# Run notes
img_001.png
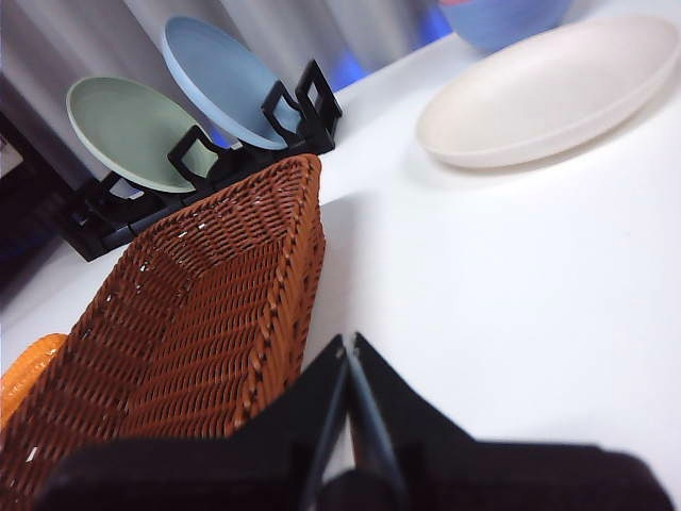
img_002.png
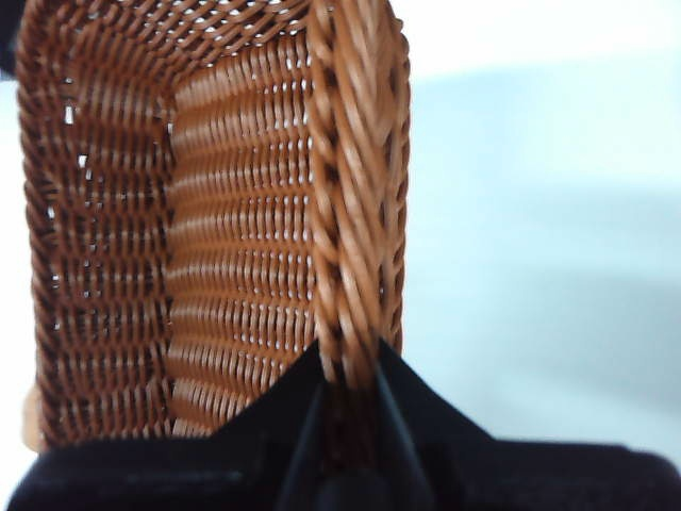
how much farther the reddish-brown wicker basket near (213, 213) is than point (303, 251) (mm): 39
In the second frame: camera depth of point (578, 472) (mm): 55
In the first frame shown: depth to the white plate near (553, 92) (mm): 410
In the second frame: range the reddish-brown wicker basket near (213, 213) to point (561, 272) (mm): 209
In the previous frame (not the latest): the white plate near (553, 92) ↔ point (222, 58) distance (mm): 418
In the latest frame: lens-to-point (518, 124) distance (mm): 338
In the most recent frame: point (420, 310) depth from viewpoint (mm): 328
